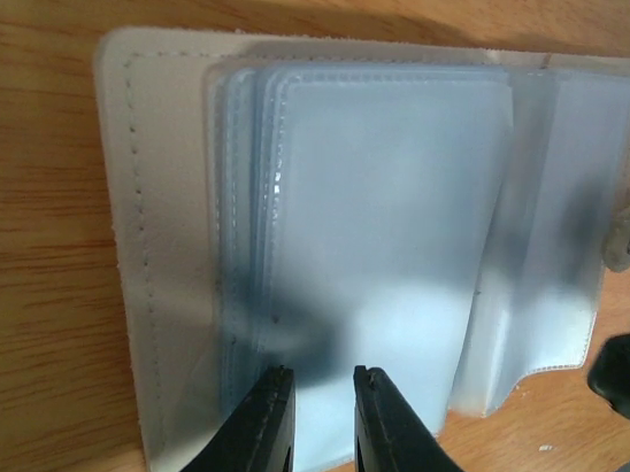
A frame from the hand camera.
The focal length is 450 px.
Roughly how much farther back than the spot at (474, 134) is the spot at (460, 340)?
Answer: approximately 2.5 centimetres
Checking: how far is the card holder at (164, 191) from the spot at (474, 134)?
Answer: approximately 6.0 centimetres
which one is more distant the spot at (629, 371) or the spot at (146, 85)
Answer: the spot at (629, 371)
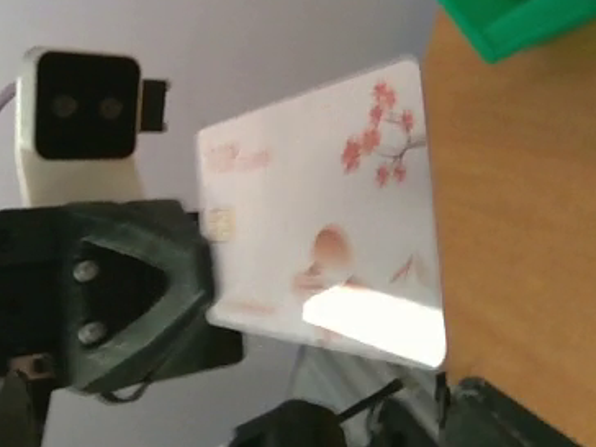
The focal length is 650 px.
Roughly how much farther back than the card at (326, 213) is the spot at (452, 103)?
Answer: approximately 45.5 centimetres
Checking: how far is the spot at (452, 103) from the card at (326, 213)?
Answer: approximately 48.6 centimetres
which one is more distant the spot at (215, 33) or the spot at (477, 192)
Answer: the spot at (215, 33)
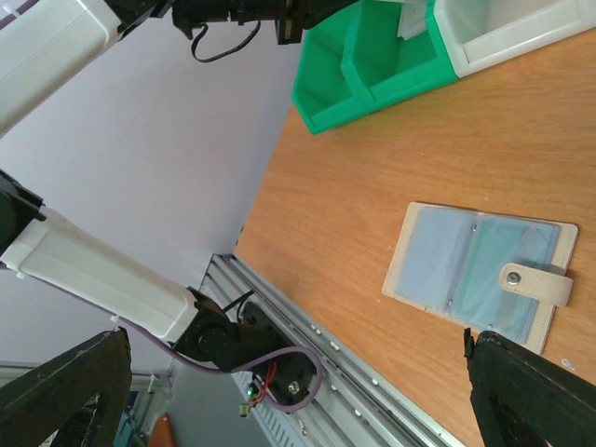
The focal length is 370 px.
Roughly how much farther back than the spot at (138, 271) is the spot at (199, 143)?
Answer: approximately 31.7 centimetres
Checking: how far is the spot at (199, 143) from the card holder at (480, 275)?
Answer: approximately 56.7 centimetres
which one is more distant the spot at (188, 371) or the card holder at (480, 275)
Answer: the spot at (188, 371)
